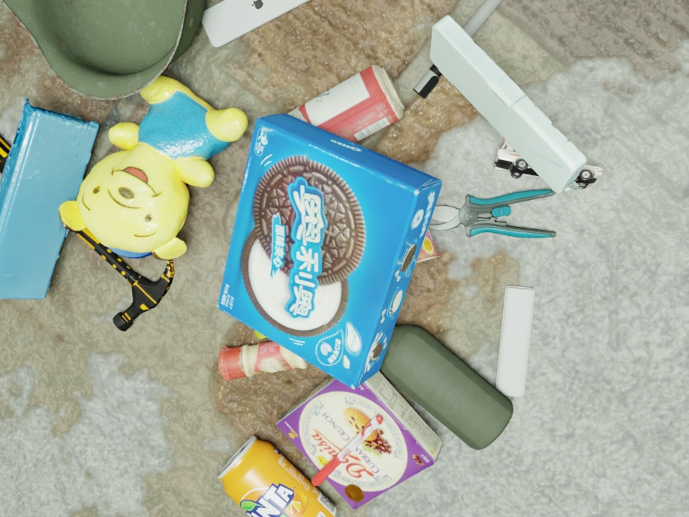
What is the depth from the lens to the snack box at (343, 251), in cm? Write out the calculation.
Opposite edges: (357, 144), (286, 349)
True size parallel to the image plane ≈ 23.0 cm
Apparent size = √((357 − 286)² + (349 − 144)²) = 217 px
Focal length ≈ 690 px
Depth = focal length × true size / apparent size = 690 × 23.0 / 217 = 73.1 cm
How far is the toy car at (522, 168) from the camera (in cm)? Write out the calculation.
Opposite edges: (495, 155), (595, 182)
True size parallel to the image plane ≈ 11.4 cm
Apparent size = √((595 − 495)² + (182 − 155)²) = 104 px
Depth = focal length × true size / apparent size = 690 × 11.4 / 104 = 75.6 cm
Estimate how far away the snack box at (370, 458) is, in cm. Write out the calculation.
Opposite edges: (320, 386), (404, 481)
True size parallel to the image plane ≈ 15.0 cm
Apparent size = √((404 − 320)² + (481 − 386)²) = 127 px
Depth = focal length × true size / apparent size = 690 × 15.0 / 127 = 81.5 cm
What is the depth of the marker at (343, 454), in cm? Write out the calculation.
Opposite edges: (313, 483), (383, 416)
True size parallel to the image plane ≈ 11.2 cm
Apparent size = √((383 − 313)² + (483 − 416)²) = 97 px
Depth = focal length × true size / apparent size = 690 × 11.2 / 97 = 79.7 cm
